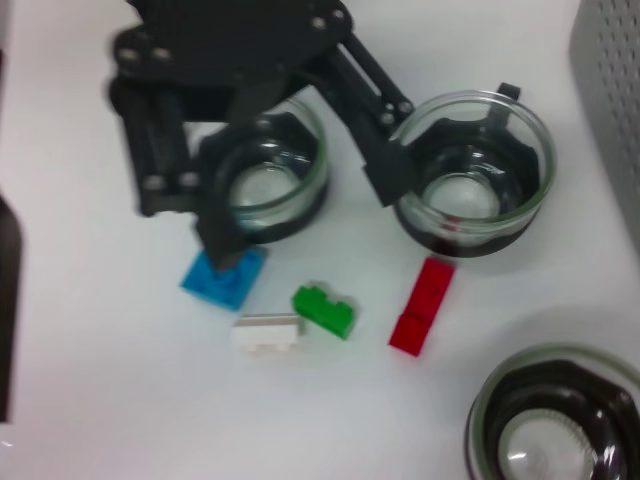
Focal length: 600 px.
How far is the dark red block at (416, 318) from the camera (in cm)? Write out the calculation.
True size ≈ 4.8 cm
Edges: (402, 350), (442, 262)
Apparent size = sqrt((442 - 402)^2 + (350 - 262)^2) = 97 px
Distance = focal length * true size / apparent size = 600 * 4.8 / 97 = 29.7 cm
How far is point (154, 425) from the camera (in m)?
0.292
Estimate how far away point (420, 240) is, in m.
0.304
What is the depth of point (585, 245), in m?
0.308
